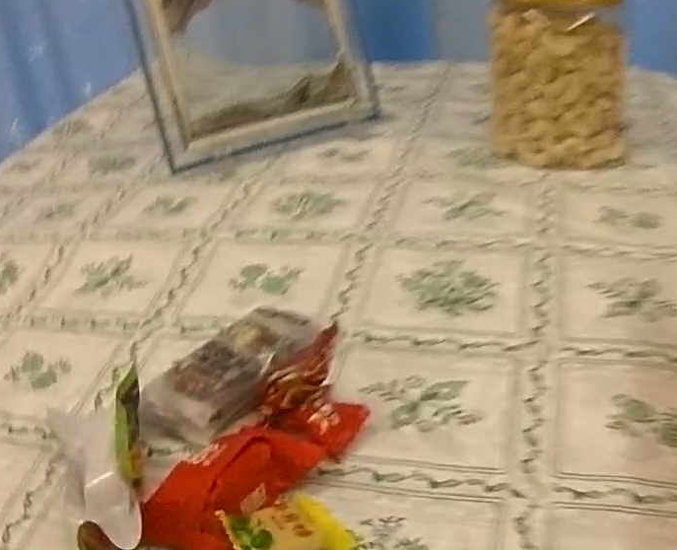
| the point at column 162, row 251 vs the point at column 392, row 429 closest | The point at column 392, row 429. |
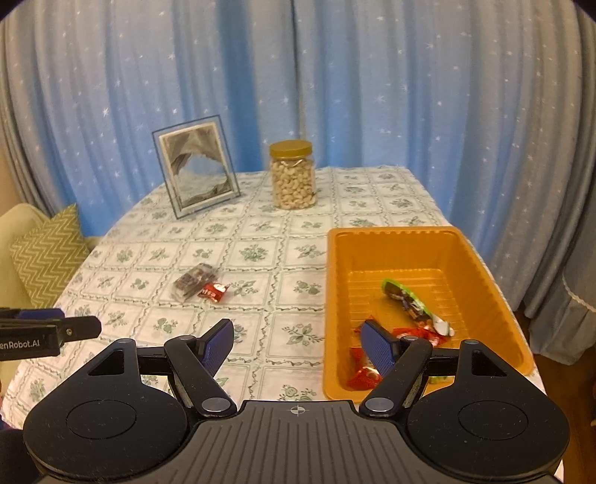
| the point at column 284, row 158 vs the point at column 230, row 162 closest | The point at column 284, row 158. |
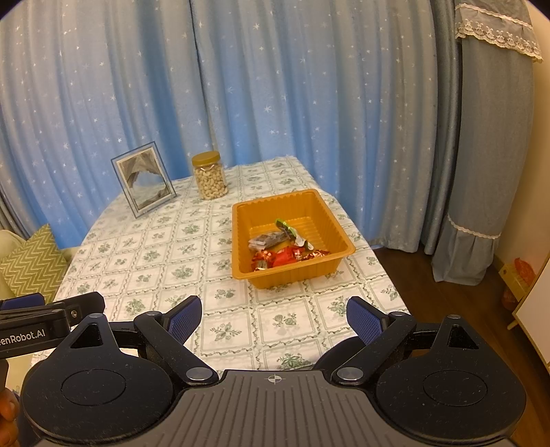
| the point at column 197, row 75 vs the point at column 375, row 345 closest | The point at column 375, row 345. |
